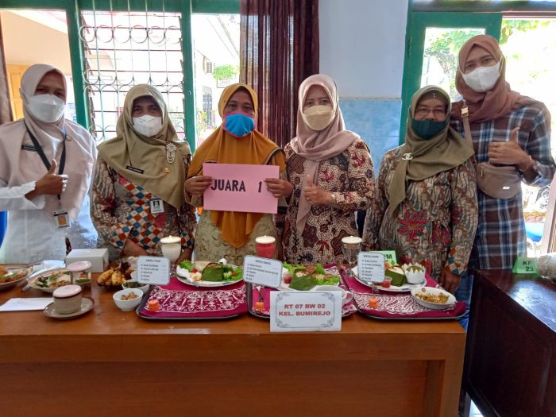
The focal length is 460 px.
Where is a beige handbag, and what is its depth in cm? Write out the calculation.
Pixel: (492, 173)
Endpoints: (461, 107), (510, 198)
Size in pixels = √((510 − 461)² + (198 − 107)²) = 103 px
Actual size ≈ 40.5 cm
Distance from the camera = focal length × actual size ÷ size in pixels = 460 × 40.5 ÷ 103 = 180.9 cm
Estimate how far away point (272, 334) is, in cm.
131.2
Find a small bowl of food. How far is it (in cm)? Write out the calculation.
Pixel: (433, 298)
Endpoints: (411, 293), (454, 302)
Size in pixels = √((454 − 411)² + (302 − 293)²) = 44 px
Actual size ≈ 13.7 cm
Distance from the camera = focal length × actual size ÷ size in pixels = 460 × 13.7 ÷ 44 = 143.2 cm
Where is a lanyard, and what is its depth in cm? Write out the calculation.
Pixel: (44, 156)
Endpoints: (24, 121), (63, 173)
Size in pixels = √((63 − 24)² + (173 − 121)²) = 65 px
Actual size ≈ 29.2 cm
Distance from the camera = focal length × actual size ÷ size in pixels = 460 × 29.2 ÷ 65 = 206.6 cm
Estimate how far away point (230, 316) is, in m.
1.36
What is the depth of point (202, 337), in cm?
130.4
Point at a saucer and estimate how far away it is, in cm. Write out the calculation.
Pixel: (71, 315)
Endpoints: (44, 314), (94, 304)
Size in pixels = √((94 − 44)² + (314 − 304)²) = 51 px
Actual size ≈ 15.4 cm
Distance from the camera = focal length × actual size ÷ size in pixels = 460 × 15.4 ÷ 51 = 138.9 cm
